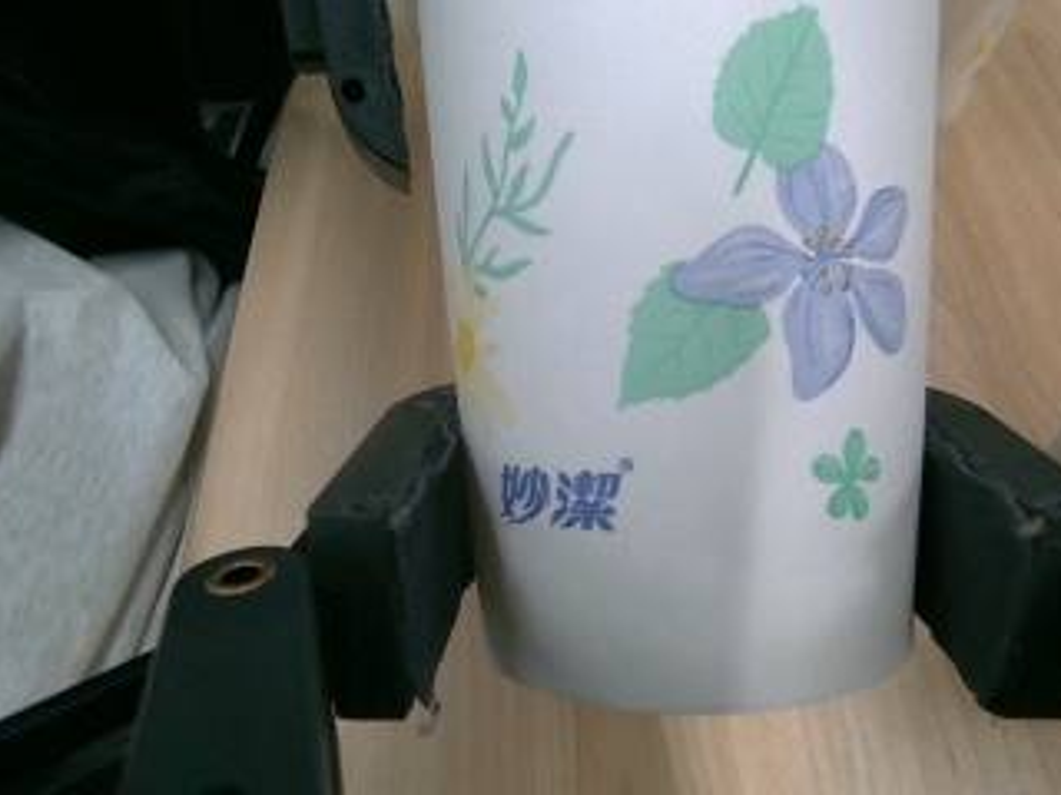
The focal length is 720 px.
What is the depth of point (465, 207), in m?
0.07
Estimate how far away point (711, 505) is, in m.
0.07
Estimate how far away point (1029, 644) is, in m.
0.07
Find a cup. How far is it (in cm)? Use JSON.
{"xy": [681, 144], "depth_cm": 6.6}
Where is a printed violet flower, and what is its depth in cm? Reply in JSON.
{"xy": [744, 273], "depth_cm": 6.8}
